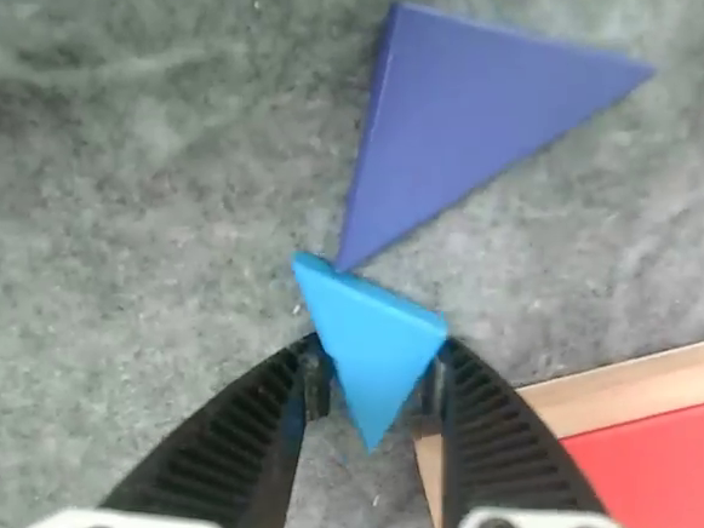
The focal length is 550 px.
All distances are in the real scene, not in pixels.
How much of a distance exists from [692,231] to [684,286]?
0.013 meters

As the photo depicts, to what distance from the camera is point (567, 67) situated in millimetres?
96

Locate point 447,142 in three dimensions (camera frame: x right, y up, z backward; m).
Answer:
(0.017, 0.022, -0.099)

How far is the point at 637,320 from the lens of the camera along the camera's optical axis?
12.4cm

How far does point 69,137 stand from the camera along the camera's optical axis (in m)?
0.100

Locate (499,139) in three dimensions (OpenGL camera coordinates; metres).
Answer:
(0.027, 0.023, -0.099)

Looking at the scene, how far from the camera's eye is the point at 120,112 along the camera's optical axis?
9.9 cm

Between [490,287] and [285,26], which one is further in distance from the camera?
[490,287]

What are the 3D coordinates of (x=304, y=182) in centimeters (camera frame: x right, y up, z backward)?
(-0.9, 1.6, -10.7)

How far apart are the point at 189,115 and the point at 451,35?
48mm

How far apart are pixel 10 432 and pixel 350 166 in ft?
0.309

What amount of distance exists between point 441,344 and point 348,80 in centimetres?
5.4

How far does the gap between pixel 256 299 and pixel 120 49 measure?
0.172ft

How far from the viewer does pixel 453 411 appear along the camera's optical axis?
0.099m

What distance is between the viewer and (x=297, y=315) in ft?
0.382

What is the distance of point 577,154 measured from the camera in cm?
10.9

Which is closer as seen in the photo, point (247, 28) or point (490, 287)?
point (247, 28)

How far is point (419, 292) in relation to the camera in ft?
0.385

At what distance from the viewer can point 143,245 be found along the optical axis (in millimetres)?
109

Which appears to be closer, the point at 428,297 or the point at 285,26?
the point at 285,26

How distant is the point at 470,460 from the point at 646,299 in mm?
62
